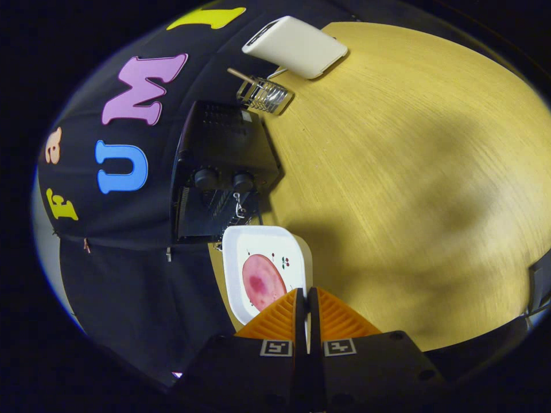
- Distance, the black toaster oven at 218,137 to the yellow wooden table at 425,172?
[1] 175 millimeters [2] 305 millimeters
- [2]
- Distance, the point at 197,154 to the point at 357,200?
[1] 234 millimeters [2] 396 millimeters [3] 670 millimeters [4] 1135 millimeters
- [1]
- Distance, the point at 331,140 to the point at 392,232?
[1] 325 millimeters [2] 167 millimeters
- [2]
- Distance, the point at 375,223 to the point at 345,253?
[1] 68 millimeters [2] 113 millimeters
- [1]
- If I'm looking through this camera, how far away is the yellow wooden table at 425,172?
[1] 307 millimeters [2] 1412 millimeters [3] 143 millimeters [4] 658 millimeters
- [3]
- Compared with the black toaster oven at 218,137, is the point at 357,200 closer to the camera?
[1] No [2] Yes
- [2]
